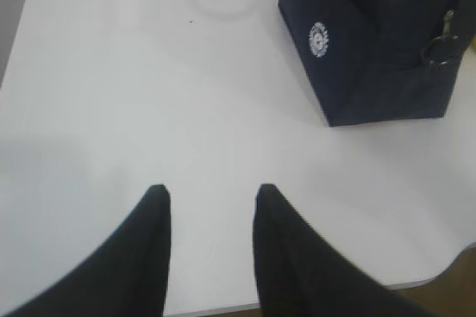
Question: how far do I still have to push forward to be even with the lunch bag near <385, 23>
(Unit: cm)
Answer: around 16.1 centimeters

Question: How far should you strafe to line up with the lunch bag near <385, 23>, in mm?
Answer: right by 107 millimeters

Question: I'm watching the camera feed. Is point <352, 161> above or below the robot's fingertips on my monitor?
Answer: above

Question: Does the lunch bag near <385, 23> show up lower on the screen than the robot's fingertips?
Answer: no

